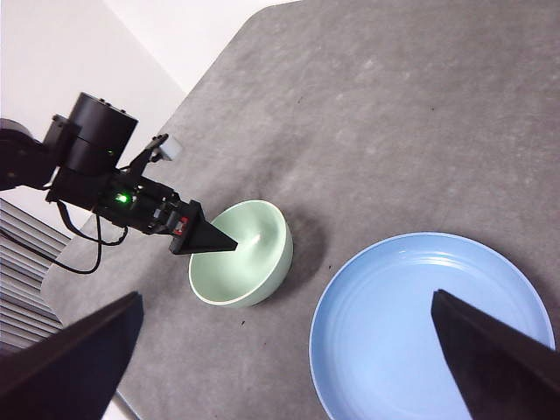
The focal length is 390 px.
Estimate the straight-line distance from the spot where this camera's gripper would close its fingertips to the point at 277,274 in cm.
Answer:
31.1

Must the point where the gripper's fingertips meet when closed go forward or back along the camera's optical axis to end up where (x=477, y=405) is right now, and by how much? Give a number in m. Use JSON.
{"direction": "back", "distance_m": 0.024}

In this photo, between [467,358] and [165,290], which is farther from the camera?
[165,290]

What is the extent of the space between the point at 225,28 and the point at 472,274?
0.894 metres

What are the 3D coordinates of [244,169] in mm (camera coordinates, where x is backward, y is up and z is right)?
(-626, 63, -67)

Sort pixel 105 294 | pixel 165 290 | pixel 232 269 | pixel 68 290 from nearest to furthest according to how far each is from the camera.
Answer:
pixel 232 269
pixel 165 290
pixel 105 294
pixel 68 290

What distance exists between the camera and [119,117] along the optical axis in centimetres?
37.7

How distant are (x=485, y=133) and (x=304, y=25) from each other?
19.14 inches

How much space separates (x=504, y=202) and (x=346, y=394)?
23.5 cm

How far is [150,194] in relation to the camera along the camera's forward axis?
415mm

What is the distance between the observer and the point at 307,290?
1.443 ft

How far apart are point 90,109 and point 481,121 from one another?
0.412 m

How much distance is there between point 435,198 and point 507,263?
0.379 feet

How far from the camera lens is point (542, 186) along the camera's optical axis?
0.376m

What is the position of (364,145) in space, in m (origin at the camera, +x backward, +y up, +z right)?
(-0.523, 0.084, 0.103)

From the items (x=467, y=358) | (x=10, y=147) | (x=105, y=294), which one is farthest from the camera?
(x=105, y=294)

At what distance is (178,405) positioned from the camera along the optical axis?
0.442 m

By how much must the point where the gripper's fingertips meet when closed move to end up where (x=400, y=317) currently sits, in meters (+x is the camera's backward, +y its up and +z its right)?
(-0.245, -0.071, 0.104)

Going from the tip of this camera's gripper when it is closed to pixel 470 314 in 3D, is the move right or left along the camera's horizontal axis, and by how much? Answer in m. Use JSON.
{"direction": "right", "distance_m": 0.046}

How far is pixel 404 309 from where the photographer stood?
1.215 feet

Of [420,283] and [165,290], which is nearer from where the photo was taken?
[420,283]

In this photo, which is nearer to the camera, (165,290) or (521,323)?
(521,323)

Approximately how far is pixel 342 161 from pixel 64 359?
0.468 meters

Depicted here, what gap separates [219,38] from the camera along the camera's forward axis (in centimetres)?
103.4

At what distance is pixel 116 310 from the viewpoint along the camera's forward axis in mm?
107

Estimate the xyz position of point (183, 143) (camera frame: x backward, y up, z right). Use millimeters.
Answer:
(-768, 126, -202)

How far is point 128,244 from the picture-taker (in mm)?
668
